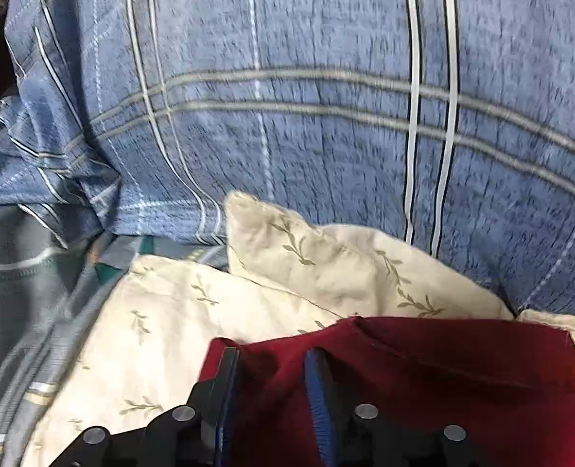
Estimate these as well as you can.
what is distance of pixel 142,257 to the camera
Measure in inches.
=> I'd say 8.1 inches.
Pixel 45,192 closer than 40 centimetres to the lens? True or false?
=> true
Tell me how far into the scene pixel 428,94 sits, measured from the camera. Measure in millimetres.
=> 93 millimetres.
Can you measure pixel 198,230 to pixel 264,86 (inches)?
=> Roughly 4.6 inches in a straight line.
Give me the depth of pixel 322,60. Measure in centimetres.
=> Close to 10.5 centimetres.
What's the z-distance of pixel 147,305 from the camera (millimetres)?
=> 163 millimetres.
